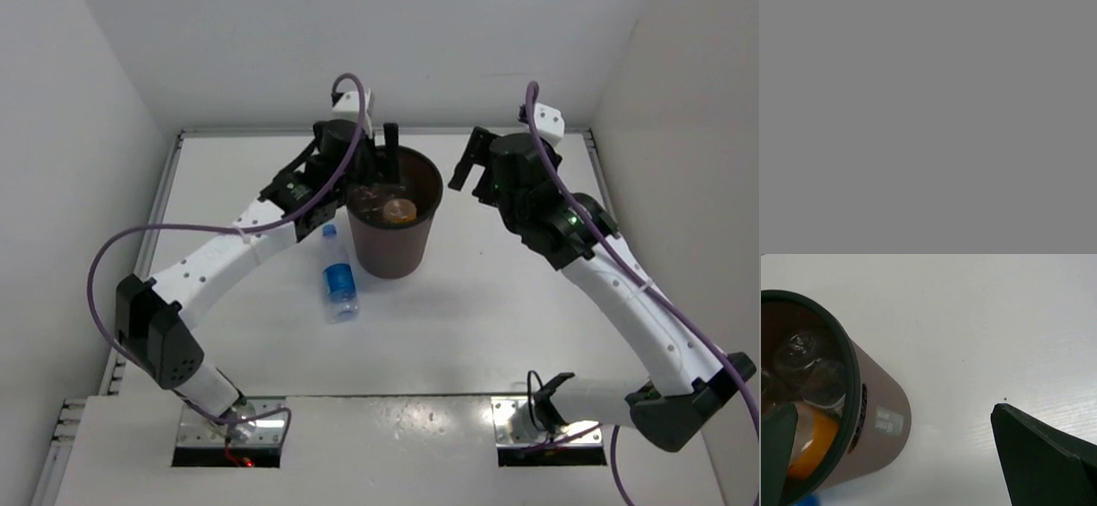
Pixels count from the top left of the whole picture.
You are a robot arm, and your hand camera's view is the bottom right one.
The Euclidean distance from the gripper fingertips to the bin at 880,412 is 7.3 inches.
